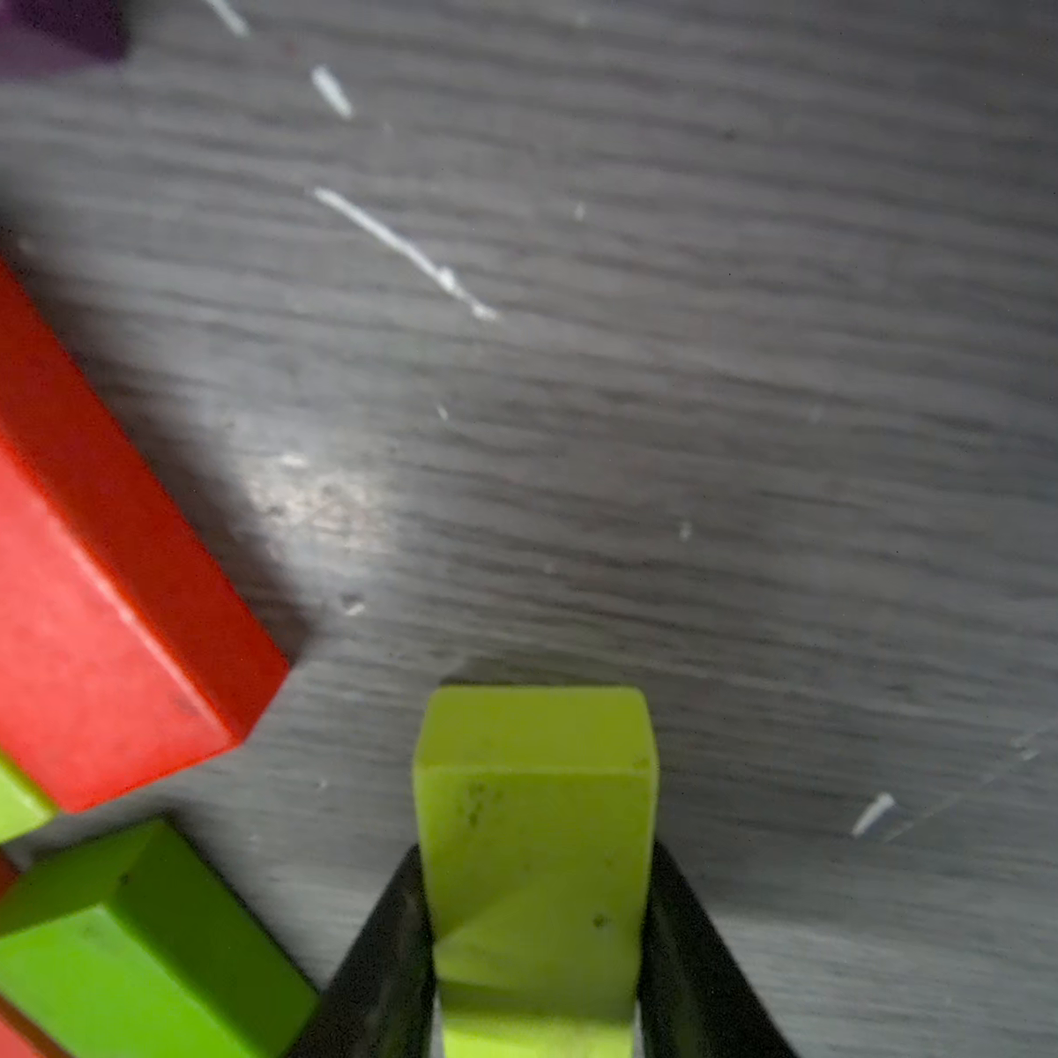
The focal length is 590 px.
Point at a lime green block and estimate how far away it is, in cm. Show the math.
Position in the image: (537, 762)
Opposite edges: (424, 872), (649, 872)
Apparent size = 649 - 424 = 225 px
Real size ≈ 2.9 cm
Depth = focal length × real size / apparent size = 590 × 2.9 / 225 = 7.6 cm
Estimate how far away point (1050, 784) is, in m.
0.08
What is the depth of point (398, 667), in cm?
7.9
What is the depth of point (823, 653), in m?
0.07
